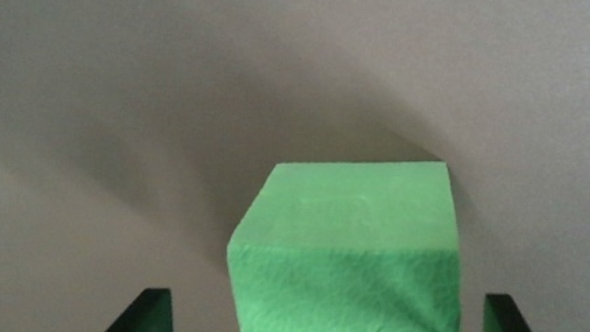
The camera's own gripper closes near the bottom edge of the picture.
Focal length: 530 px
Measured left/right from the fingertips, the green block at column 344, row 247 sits 0.006 m to the right.
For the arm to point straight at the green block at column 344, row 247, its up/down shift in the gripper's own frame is 0.034 m up.
